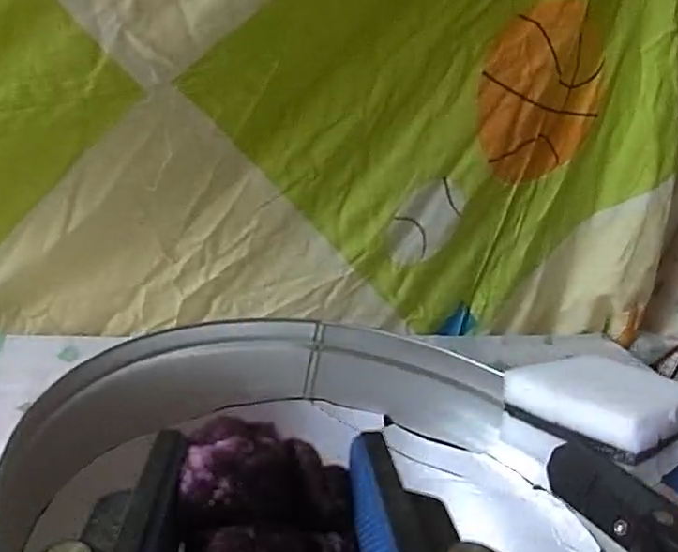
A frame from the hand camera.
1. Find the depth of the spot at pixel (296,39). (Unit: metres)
Depth: 0.33 meters.
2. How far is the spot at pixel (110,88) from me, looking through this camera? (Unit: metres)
Looks like 0.29 meters.
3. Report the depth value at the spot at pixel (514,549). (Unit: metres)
The camera is 0.25 meters from the spot at pixel (514,549).
